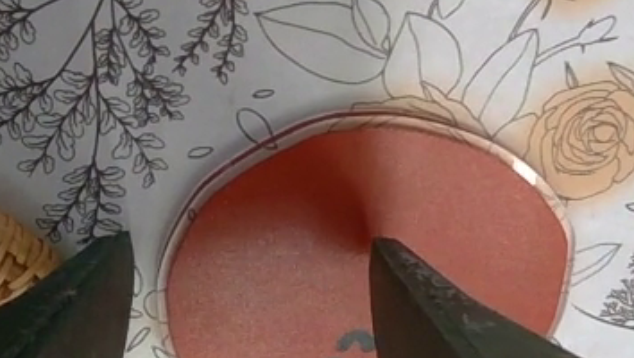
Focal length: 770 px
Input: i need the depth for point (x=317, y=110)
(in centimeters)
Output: Roughly 14.5 cm.
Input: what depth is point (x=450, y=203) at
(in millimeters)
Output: It's about 158 mm away.
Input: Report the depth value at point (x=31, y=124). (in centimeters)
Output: Approximately 13.4 cm.
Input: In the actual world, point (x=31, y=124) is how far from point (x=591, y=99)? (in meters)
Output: 0.107 m or so.
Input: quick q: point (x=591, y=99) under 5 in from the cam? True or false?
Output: False.
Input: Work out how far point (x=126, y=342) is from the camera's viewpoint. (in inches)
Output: 6.0 in, roughly.
